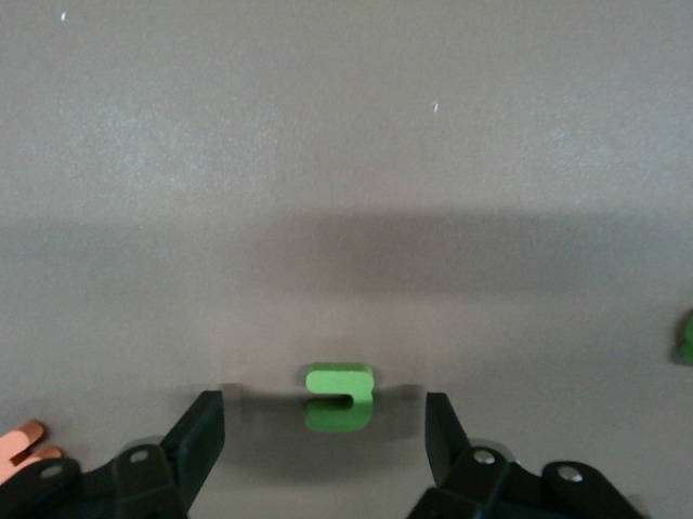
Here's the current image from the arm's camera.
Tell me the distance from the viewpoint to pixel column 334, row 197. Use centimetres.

I'd say 14.7 centimetres.

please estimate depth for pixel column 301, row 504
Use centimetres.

Roughly 16.4 centimetres from the viewpoint.

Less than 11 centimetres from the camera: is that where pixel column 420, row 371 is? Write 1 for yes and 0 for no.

0

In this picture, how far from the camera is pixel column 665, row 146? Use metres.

0.147 metres or so.

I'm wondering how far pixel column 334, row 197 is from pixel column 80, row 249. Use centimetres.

~9.2 centimetres

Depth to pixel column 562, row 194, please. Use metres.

Roughly 0.148 metres from the viewpoint.

